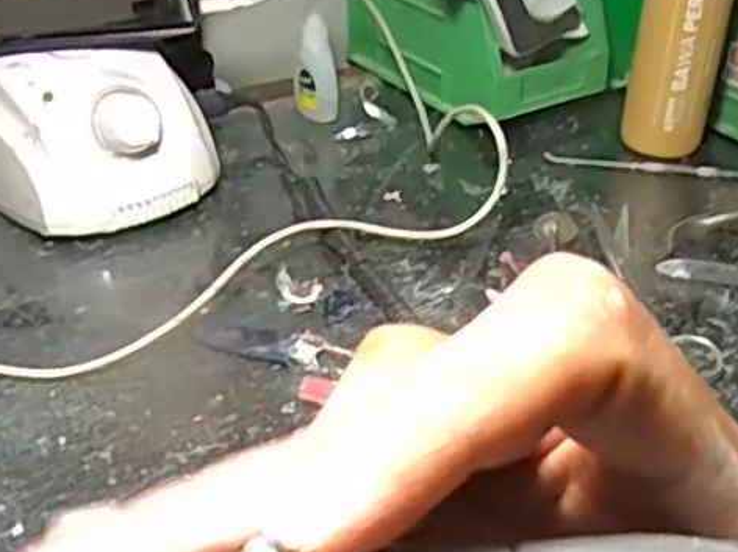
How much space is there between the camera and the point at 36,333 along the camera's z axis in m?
0.41

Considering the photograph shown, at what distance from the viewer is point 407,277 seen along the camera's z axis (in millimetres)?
450

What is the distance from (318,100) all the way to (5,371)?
0.27m

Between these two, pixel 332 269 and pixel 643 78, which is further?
pixel 643 78

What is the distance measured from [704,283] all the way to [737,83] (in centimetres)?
19.3

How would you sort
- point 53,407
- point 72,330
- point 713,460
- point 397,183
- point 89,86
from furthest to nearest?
1. point 397,183
2. point 89,86
3. point 72,330
4. point 53,407
5. point 713,460

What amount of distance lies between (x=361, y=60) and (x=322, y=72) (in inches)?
3.71

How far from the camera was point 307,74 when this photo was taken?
585mm

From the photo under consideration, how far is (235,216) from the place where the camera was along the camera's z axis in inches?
19.61

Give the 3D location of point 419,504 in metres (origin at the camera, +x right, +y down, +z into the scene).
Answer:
(0.006, 0.028, 0.114)

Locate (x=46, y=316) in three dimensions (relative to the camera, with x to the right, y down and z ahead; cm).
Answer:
(-14.4, 1.8, 42.6)

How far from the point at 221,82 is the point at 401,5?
130 mm

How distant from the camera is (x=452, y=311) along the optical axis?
0.43m

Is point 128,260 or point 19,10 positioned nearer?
point 128,260

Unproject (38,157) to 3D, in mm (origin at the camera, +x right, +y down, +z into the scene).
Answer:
(-157, -57, 453)

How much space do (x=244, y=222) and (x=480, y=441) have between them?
1.276ft

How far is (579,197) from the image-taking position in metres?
0.52

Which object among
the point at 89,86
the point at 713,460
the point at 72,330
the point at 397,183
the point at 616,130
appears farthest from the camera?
the point at 616,130

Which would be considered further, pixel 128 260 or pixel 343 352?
pixel 128 260

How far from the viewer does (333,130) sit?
59.0 cm

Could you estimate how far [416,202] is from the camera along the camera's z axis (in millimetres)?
511

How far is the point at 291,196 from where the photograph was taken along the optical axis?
0.52m

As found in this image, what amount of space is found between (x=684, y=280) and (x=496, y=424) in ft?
1.20
